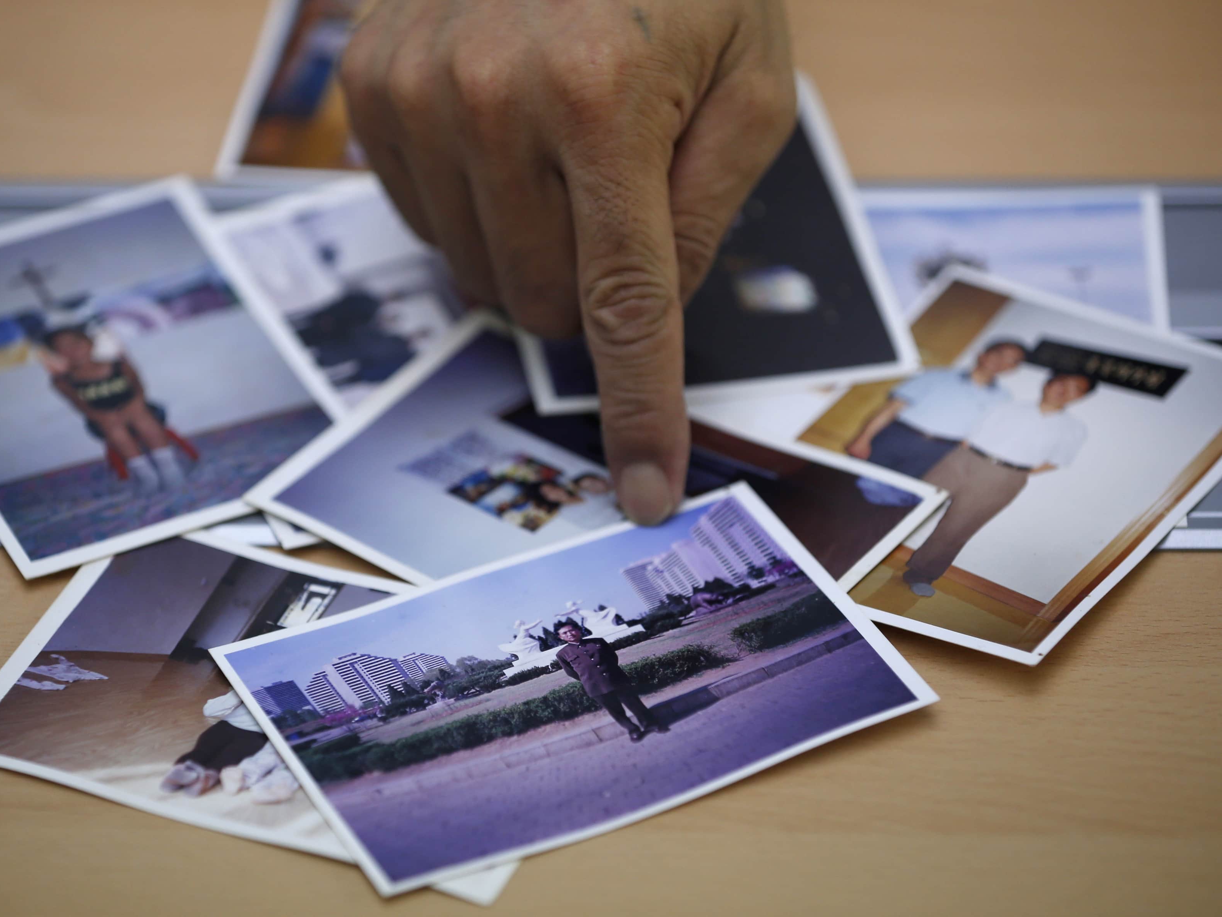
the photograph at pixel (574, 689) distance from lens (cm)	28.5
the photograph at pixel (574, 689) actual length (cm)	13.8
